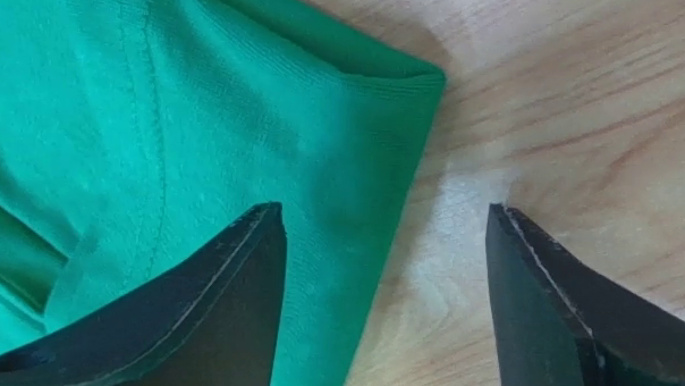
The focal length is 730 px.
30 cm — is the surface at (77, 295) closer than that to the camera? Yes
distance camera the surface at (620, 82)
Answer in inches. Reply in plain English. The estimated depth of the surface at (620, 82) from the camera is 5.0 in.
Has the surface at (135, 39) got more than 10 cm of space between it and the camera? Yes
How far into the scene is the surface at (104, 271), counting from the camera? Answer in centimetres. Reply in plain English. Along the camera's viewing axis, the surface at (104, 271) is 21.9 cm out.
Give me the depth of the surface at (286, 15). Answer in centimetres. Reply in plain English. The distance between the lens and the surface at (286, 15) is 15.5 cm.
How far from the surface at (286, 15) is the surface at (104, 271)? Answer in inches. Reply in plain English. The distance from the surface at (104, 271) to the surface at (286, 15) is 4.1 in.
